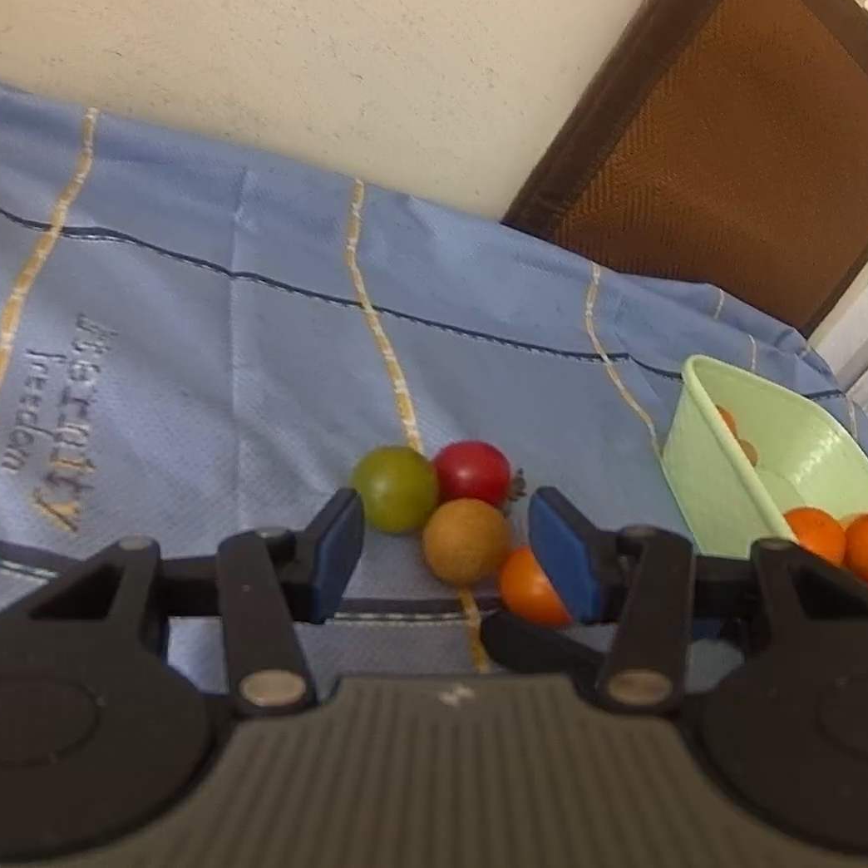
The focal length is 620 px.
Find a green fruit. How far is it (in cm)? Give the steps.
Location: (397, 483)
Endpoints: (380, 447), (415, 529)
Apparent size = sqrt((415 - 380)^2 + (529 - 447)^2) = 89 px
Actual size: about 2.8 cm
Depth = focal length * actual size / apparent size = 620 * 2.8 / 89 = 19.5 cm
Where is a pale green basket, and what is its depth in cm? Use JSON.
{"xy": [733, 501], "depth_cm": 24.6}
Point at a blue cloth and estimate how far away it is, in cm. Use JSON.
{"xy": [198, 340], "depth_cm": 22.0}
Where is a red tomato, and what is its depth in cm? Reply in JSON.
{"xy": [470, 468], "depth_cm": 20.6}
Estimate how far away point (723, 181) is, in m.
0.399
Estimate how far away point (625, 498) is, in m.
0.275
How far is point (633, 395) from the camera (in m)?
0.357
